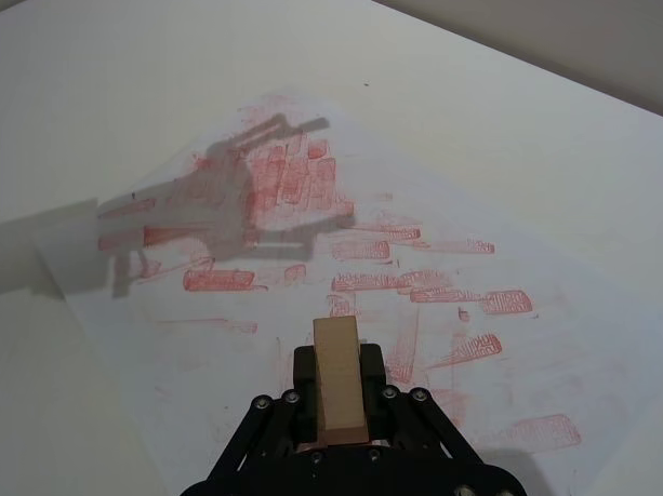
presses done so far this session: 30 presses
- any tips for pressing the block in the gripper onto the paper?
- keep it level, press evenly
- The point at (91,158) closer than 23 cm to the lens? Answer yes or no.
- no
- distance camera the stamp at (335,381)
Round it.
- 15 cm
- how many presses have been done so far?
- 30 presses
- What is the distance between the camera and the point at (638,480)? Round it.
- 15 cm
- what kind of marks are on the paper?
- it's covered in smudgy red patches and prints, many of them roughly rectangular.
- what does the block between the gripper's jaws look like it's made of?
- wood, by the look of it
